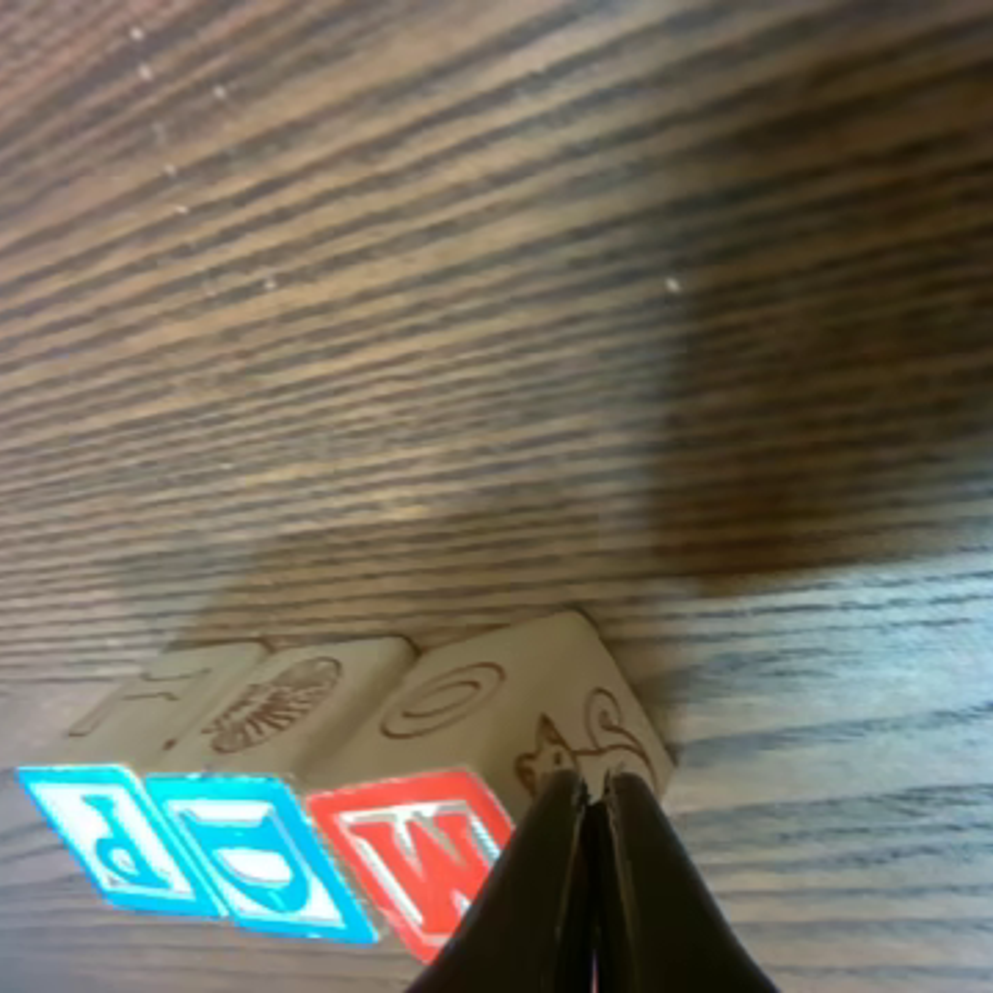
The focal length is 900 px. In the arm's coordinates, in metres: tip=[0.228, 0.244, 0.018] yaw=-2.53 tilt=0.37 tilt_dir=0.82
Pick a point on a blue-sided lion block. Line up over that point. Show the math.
Blue-sided lion block: pixel (233, 815)
Going straight down, the gripper lands at: (665, 661)
Offset right in the image ≈ -0.049 m
Offset up in the image ≈ -0.017 m
Image right, in the arm's axes = (cos(yaw), sin(yaw)) = (cos(-2.53), sin(-2.53)) = (-0.819, -0.574)
Image up, in the arm's axes = (-sin(yaw), cos(yaw)) = (0.574, -0.819)
Move = offset right * image right + offset up * image up = -0.049 * (-0.819, -0.574) + (-0.017) * (0.574, -0.819) = (0.030, 0.042) m
Target = tip + move = (0.228, 0.244) + (0.030, 0.042) = (0.258, 0.286) m
Length of the move = sqrt(0.030^2 + 0.042^2) = 0.052 m
Lined up to begin with (within 0.02 m)? 0.052 >= 0.02, so no
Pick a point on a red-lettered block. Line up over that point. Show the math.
Red-lettered block: pixel (417, 828)
Going straight down, the gripper lands at: (665, 661)
Offset right in the image ≈ -0.021 m
Offset up in the image ≈ -0.007 m
Image right, in the arm's axes = (cos(yaw), sin(yaw)) = (cos(-2.53), sin(-2.53)) = (-0.819, -0.574)
Image up, in the arm's axes = (-sin(yaw), cos(yaw)) = (0.574, -0.819)
Move = offset right * image right + offset up * image up = -0.021 * (-0.819, -0.574) + (-0.007) * (0.574, -0.819) = (0.013, 0.018) m
Target = tip + move = (0.228, 0.244) + (0.013, 0.018) = (0.241, 0.262) m
Length of the move = sqrt(0.013^2 + 0.018^2) = 0.022 m
Lined up to begin with (within 0.02 m)? 0.022 >= 0.02, so no
